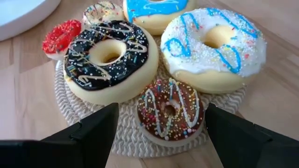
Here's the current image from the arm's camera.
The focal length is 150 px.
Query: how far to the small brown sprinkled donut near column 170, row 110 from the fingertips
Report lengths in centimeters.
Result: I'd put it at 1.0 centimeters.
